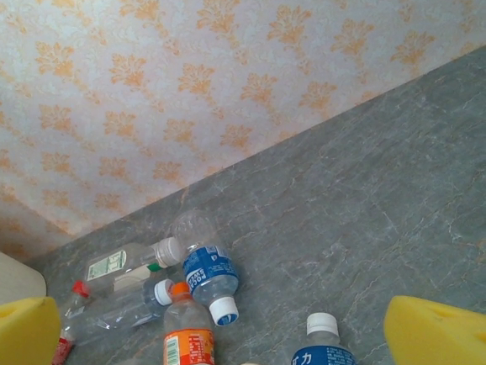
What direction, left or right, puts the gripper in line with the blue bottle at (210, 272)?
Left, I think.

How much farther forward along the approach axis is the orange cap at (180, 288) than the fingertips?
10.4 in or so.

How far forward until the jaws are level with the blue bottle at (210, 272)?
Around 9.5 in forward.

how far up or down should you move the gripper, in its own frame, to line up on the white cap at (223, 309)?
The TCP, moving up or down in the end effector's frame to center on the white cap at (223, 309), needs to go 8.6 in down.

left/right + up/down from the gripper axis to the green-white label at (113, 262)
You'd move 6.4 in left and 9.7 in down.

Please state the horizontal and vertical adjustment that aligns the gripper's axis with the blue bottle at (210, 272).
The gripper should go 0.5 in left and 7.5 in down.

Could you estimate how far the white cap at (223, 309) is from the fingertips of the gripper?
11.9 in away.

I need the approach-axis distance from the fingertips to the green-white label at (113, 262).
Still 12.9 in.

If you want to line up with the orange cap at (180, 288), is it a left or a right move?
The orange cap at (180, 288)? left.

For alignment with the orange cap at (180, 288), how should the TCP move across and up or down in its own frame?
To center the orange cap at (180, 288) on the tool axis, the gripper moves 2.1 in left and 9.3 in down.

